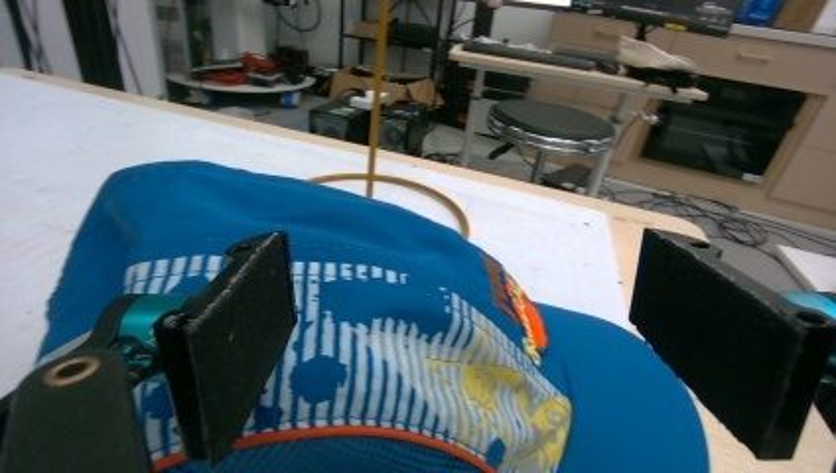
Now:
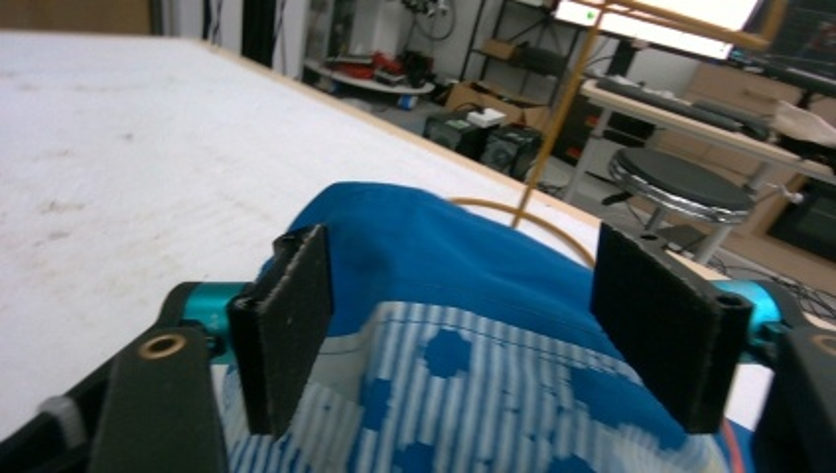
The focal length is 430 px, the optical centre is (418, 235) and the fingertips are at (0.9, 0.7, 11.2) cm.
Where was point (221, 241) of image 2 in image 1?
[48, 272]
